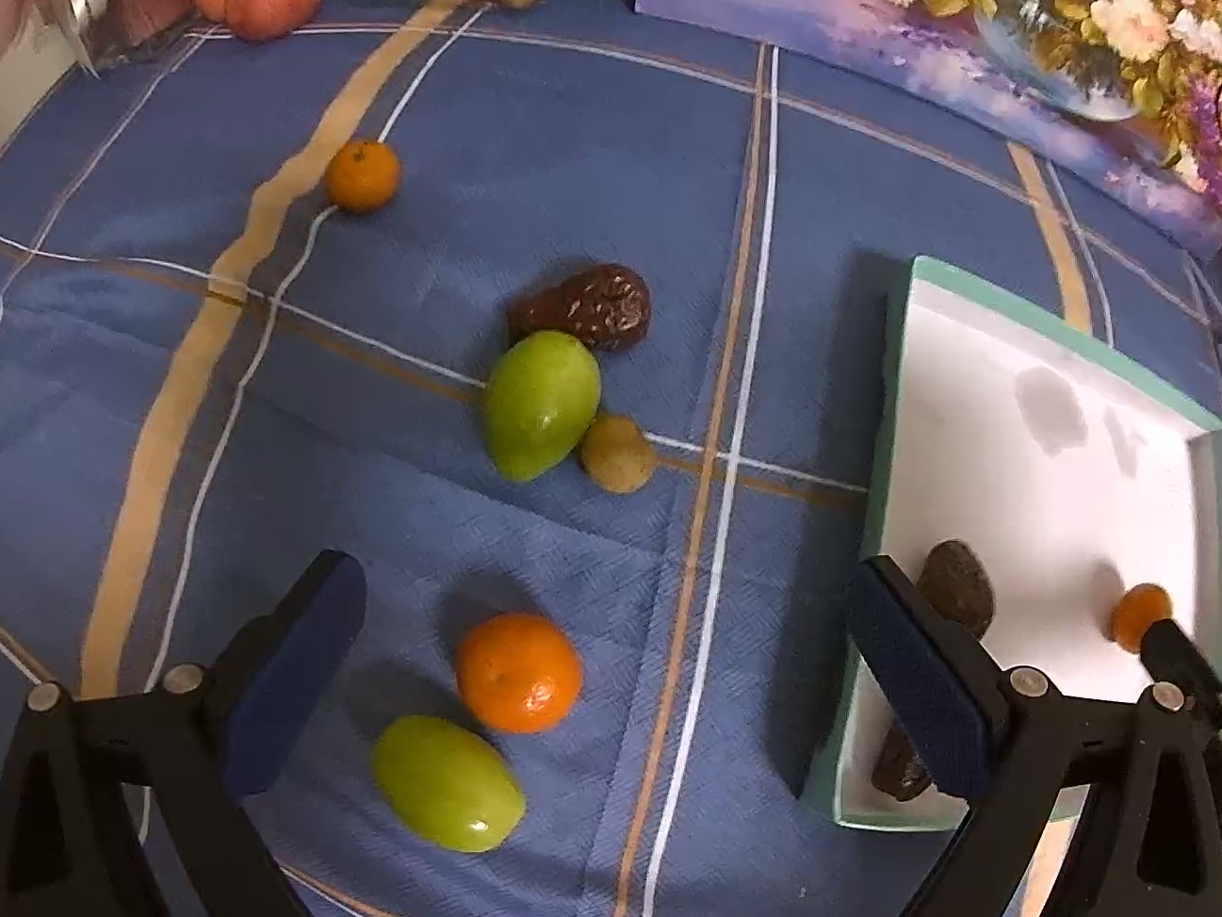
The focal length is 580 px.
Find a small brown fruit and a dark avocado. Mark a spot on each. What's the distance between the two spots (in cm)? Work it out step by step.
Small brown fruit: at (616, 452), depth ~ 18.8 cm
Dark avocado: at (588, 304), depth ~ 20.5 cm
Gap in the image plane ~ 5.2 cm
Depth gap = 20.5 - 18.8 = 1.7 cm
Distance = sqrt(gap in the image plane**2 + depth gap**2) = sqrt(5.2**2 + 1.7**2) = 5.5 cm
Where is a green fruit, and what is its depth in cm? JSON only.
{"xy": [445, 782], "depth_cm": 13.0}
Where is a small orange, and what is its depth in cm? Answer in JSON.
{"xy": [364, 176], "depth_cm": 22.8}
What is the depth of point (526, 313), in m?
0.21
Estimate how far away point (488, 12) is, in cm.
32.3
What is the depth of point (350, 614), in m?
0.10
